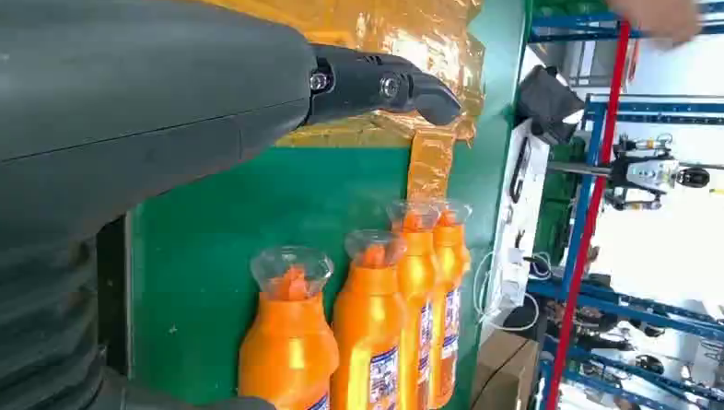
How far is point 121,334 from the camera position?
222 millimetres

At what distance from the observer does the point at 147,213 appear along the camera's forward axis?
224 mm

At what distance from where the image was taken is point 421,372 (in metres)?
0.471

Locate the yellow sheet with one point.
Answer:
(379, 29)

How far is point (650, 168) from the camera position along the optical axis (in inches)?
136.35

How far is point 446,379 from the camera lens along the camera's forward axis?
0.553 metres

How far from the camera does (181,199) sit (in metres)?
0.240

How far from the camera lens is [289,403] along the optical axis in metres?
0.287
